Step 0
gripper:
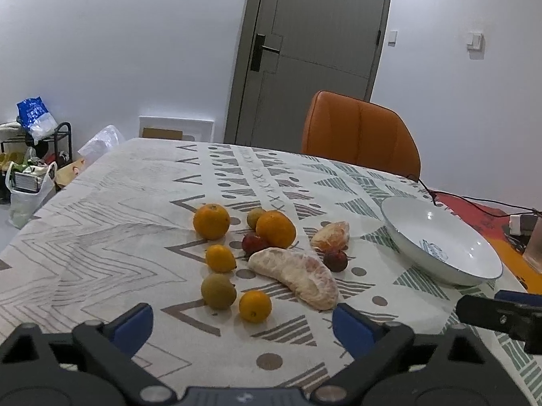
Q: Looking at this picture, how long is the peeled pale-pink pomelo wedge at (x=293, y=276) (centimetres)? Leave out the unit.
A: 8.4
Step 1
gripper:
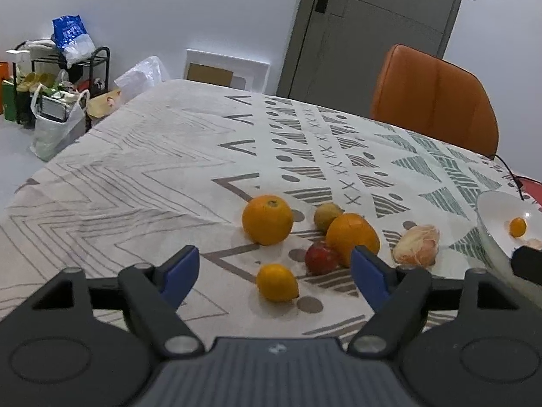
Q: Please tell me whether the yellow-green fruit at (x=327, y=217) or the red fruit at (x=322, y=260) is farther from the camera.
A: yellow-green fruit
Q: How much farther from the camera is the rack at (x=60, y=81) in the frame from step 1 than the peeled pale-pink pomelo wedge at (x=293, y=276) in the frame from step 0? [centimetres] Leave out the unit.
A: 121.8
